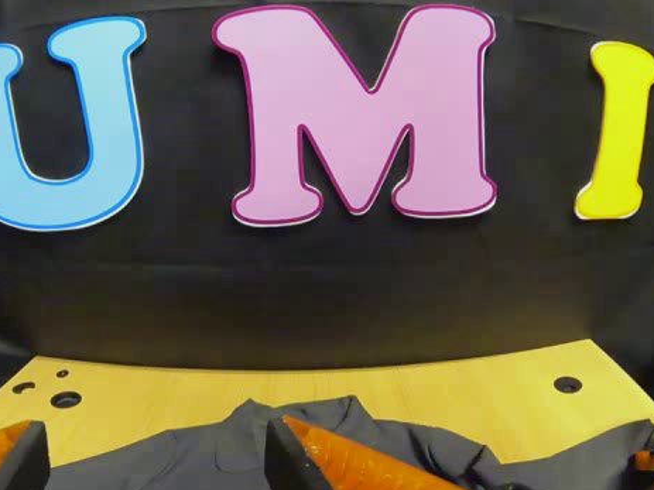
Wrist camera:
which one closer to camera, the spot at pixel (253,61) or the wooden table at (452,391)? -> spot at pixel (253,61)
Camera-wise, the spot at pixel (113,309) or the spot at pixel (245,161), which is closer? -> spot at pixel (245,161)
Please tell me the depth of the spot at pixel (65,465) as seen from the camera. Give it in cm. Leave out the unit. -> 45.5
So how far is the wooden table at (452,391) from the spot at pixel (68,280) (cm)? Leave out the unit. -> 64.1
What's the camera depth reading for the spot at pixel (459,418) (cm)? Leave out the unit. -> 62.0
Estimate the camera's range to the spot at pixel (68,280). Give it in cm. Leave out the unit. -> 60.7
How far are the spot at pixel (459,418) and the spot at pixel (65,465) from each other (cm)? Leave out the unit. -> 55.5
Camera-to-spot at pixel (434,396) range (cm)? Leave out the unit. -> 67.7
